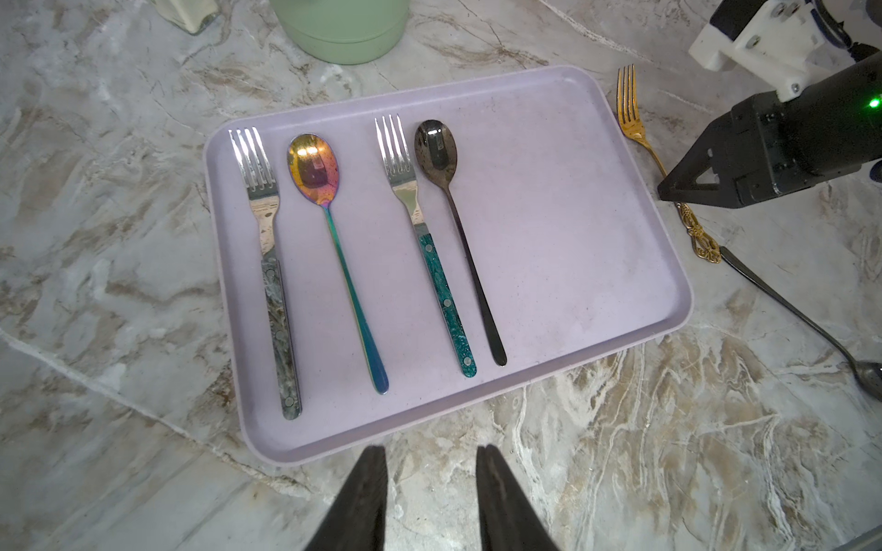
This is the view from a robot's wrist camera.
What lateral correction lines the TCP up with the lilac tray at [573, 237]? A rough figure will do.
13cm right

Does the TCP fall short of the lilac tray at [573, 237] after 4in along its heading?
yes

